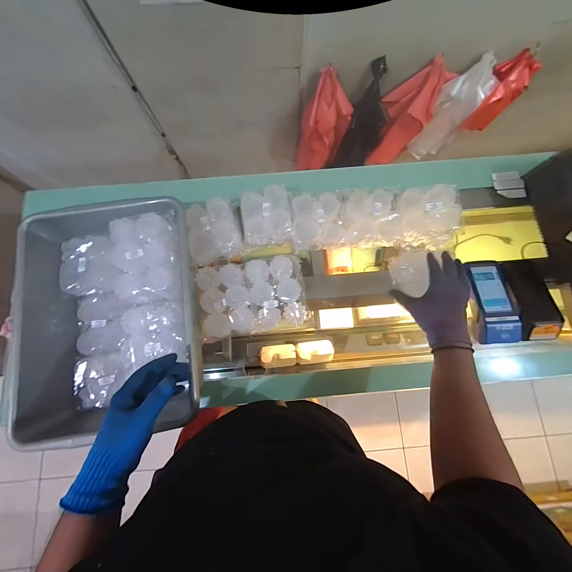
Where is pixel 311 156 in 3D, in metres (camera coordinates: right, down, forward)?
(0.119, -0.597, 1.153)

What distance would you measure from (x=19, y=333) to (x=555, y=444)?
2.214 meters

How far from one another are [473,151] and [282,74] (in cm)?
115.6

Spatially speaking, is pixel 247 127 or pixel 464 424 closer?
pixel 464 424

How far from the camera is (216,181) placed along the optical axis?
79.7 centimetres

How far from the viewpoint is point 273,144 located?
1.116 meters

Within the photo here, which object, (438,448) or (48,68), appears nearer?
(438,448)

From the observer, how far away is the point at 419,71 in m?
0.873

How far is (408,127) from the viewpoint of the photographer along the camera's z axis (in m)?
1.032

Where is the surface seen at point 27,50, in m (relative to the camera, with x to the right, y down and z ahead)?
(-0.757, -0.689, 0.733)

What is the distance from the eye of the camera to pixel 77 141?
1.020 metres

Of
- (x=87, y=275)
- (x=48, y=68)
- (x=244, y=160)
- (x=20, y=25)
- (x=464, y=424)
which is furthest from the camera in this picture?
(x=244, y=160)

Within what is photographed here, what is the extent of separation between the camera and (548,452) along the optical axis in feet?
4.341

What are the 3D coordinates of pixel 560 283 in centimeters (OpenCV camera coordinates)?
(65.8, -0.7, 59.9)

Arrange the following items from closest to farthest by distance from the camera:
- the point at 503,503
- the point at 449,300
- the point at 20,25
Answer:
the point at 503,503 → the point at 449,300 → the point at 20,25

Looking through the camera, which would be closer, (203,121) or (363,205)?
(363,205)

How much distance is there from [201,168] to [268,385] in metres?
1.081

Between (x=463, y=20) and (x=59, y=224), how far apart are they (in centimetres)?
131.0

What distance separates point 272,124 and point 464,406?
43.79 inches

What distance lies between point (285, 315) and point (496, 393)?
170.2cm

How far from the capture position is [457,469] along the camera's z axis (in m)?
0.389

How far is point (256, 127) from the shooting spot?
1037 millimetres

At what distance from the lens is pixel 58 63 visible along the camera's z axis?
77.5 centimetres
